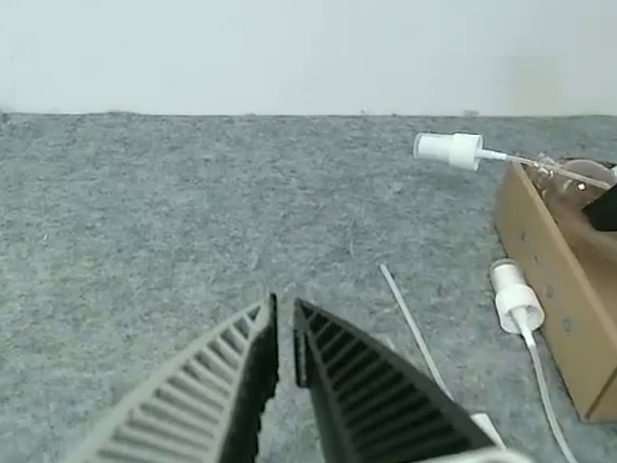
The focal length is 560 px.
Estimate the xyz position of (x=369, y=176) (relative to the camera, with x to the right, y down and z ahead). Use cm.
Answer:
(4.7, -4.2, 42.9)

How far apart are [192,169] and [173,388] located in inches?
13.64

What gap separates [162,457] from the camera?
0.08m

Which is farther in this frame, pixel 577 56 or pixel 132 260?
pixel 577 56

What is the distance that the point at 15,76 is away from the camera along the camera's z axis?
462mm

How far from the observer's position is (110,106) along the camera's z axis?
484 millimetres

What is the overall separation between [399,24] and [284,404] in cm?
32.0

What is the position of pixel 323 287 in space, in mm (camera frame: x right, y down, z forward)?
(9, 33, 336)

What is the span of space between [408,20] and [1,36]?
31.6 centimetres

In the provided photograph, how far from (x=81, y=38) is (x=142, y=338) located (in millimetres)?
266

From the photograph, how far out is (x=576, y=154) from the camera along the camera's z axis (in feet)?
1.53

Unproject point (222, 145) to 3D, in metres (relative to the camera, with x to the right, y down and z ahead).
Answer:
(-0.069, -0.069, 0.456)

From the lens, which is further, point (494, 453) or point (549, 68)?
point (549, 68)

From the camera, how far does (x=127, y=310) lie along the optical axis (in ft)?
1.05

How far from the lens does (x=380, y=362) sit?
0.337 ft

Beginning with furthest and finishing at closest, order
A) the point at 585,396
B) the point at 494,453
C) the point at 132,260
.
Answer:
the point at 132,260, the point at 585,396, the point at 494,453

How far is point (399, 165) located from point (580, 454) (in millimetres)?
248

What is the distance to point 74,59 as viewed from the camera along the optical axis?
17.96 inches

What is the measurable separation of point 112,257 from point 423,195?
0.22 m

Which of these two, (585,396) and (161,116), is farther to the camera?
(161,116)

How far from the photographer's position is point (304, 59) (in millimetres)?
467

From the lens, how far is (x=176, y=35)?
449 mm

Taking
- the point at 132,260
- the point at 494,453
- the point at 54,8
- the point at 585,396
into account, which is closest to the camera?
the point at 494,453
